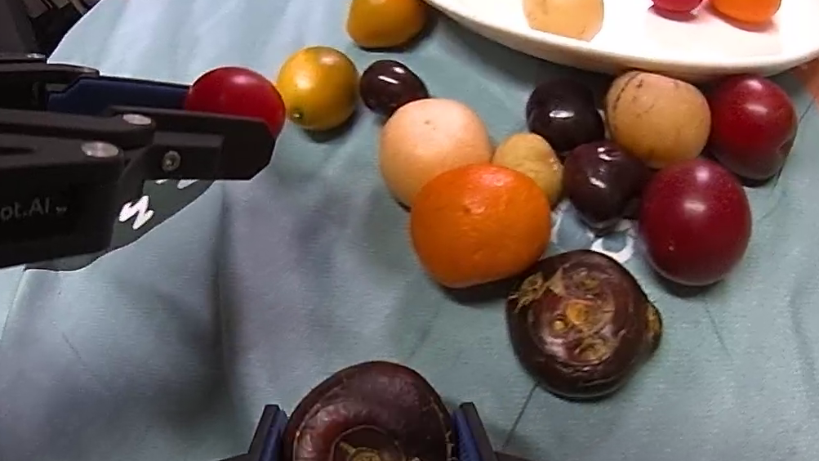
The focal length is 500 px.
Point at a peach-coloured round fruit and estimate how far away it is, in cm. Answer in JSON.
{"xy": [431, 135], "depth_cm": 16.9}
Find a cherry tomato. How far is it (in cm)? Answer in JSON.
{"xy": [227, 91], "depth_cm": 13.7}
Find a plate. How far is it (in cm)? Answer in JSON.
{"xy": [704, 46], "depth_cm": 17.4}
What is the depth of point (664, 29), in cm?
18.4
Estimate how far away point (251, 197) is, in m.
0.22
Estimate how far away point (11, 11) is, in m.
1.36
